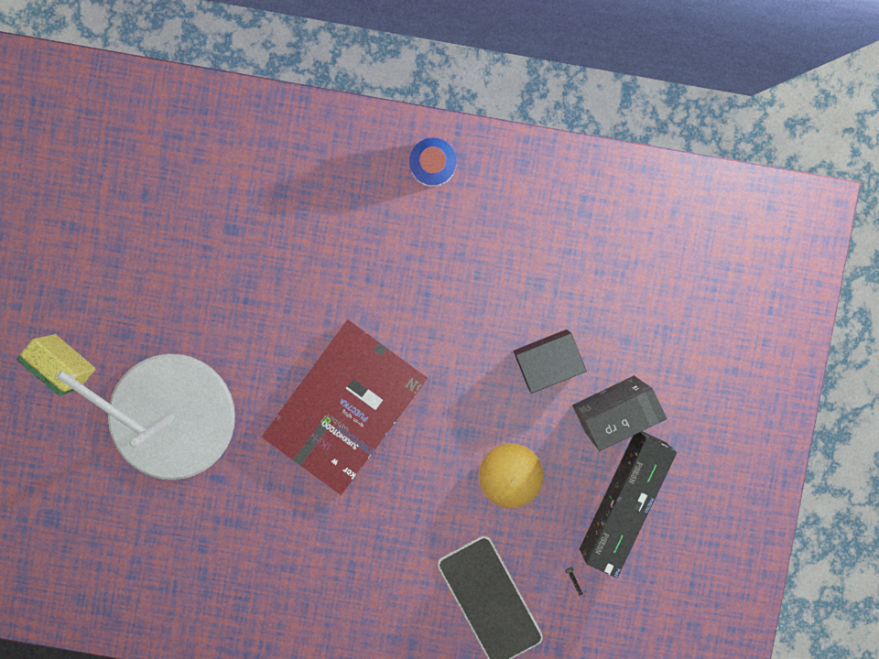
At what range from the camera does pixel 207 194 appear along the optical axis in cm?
199.2

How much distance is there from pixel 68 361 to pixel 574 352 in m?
0.59

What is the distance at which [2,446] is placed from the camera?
2010 millimetres

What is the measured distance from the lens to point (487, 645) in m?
2.02

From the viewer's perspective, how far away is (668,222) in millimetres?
1996

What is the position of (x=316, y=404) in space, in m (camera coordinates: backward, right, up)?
(-1.981, -0.150, -0.091)

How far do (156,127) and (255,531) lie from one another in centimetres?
51.1

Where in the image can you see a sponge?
(53,361)

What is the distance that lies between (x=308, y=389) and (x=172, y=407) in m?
0.17

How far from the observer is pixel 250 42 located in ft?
9.50

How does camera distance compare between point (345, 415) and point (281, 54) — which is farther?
point (281, 54)

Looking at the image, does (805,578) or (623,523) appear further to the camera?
(805,578)

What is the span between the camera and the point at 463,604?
201.5 centimetres

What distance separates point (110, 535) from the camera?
2016 millimetres

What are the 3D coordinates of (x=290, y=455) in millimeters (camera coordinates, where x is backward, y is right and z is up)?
(-1984, -181, -153)

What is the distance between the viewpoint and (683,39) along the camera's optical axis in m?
2.36

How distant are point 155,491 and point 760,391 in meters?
0.76

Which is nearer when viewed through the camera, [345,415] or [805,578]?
[345,415]
